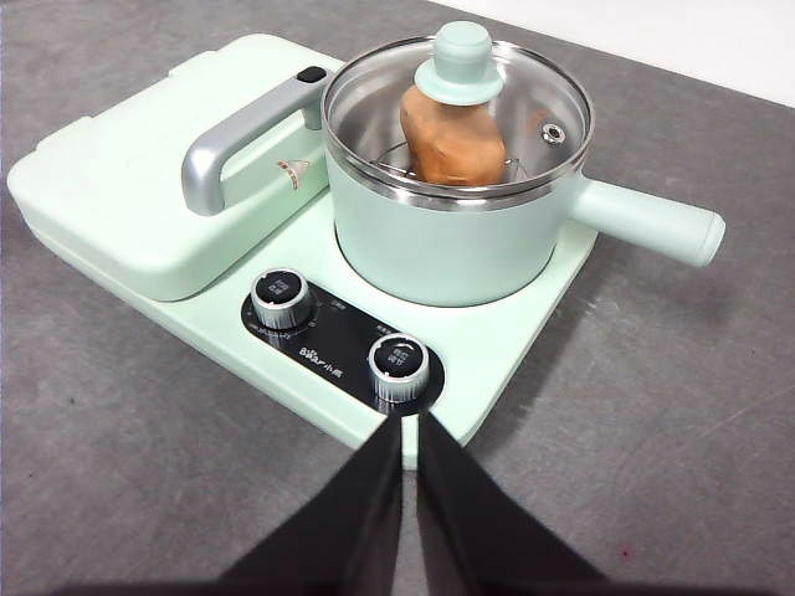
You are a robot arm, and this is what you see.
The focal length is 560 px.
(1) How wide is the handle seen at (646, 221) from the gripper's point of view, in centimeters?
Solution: 2.9 centimeters
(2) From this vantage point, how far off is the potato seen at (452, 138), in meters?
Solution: 0.327 meters
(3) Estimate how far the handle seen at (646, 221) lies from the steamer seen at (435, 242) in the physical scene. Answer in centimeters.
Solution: 12.0 centimeters
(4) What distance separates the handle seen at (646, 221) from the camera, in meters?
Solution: 0.315 meters
